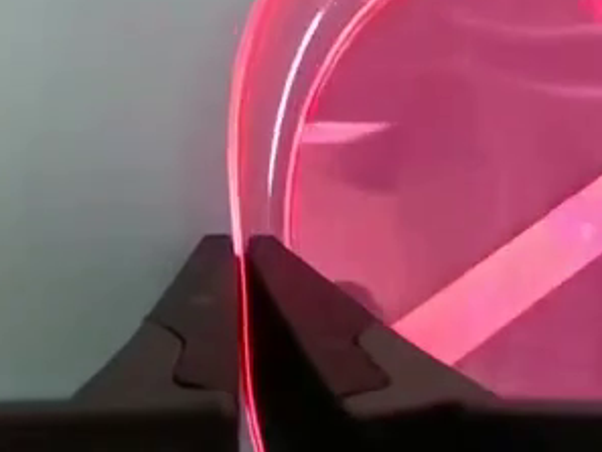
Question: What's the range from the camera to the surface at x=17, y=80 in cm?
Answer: around 10.4 centimetres

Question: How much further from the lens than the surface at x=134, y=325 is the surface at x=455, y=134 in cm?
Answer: around 2.7 centimetres

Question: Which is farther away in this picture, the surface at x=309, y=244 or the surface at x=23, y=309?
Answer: the surface at x=309, y=244

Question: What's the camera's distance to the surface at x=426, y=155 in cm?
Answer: around 13.6 centimetres

